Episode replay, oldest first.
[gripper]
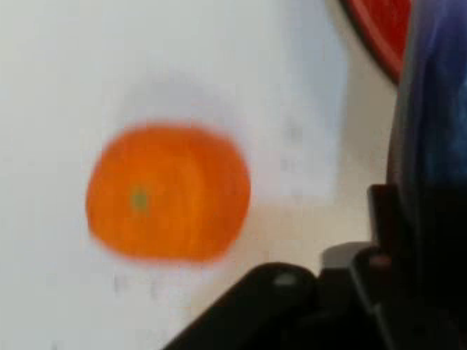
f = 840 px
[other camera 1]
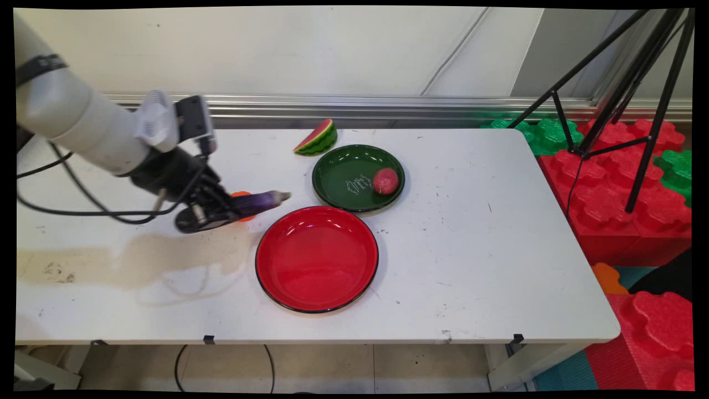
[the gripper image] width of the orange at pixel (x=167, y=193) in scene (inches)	2.6
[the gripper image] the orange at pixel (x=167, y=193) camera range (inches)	12.4
